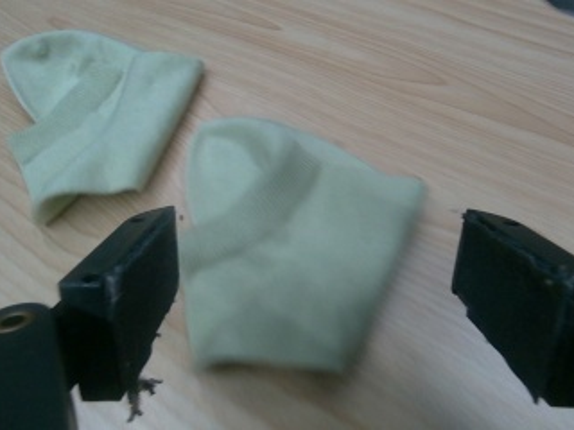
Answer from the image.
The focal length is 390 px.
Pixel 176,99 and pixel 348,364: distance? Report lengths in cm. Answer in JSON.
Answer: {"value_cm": 15.0}
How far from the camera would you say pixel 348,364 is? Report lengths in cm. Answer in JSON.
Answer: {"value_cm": 13.9}
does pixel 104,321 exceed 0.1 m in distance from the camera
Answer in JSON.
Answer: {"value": false}
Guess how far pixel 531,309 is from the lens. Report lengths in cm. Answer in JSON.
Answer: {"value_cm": 7.4}
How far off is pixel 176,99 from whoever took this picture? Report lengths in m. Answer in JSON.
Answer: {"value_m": 0.199}
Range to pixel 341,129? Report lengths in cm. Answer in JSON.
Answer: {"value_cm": 19.2}
